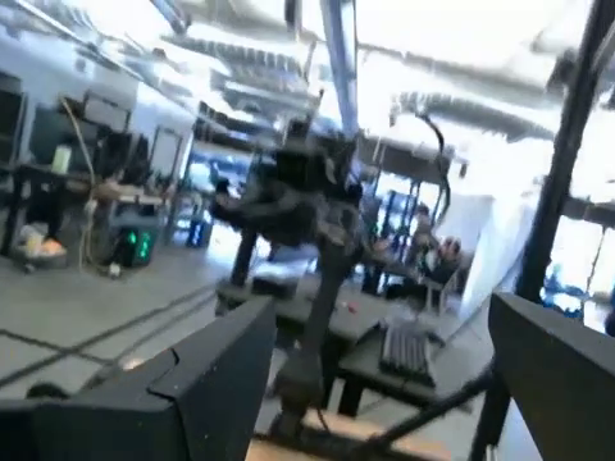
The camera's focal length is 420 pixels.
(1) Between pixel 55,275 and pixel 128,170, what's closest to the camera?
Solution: Going with pixel 55,275.
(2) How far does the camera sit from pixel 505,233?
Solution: 465 cm.
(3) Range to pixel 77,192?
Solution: Approximately 453 cm.
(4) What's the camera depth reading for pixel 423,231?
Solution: Estimated at 452 cm.
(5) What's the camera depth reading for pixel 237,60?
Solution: Around 451 cm.
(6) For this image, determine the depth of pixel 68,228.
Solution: 451 cm, roughly.
